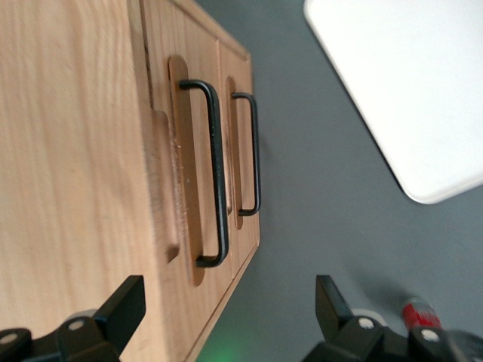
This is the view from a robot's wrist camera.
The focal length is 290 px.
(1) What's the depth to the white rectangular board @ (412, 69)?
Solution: 439 mm
